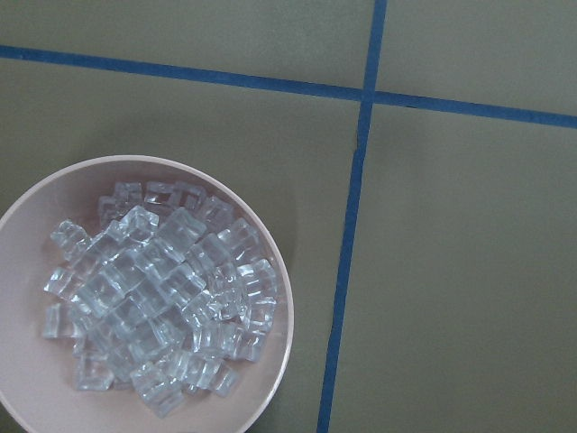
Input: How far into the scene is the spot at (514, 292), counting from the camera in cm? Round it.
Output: approx. 36 cm
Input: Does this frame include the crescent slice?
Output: no
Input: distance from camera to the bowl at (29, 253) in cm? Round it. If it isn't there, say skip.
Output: approx. 29 cm
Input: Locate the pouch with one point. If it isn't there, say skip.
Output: skip
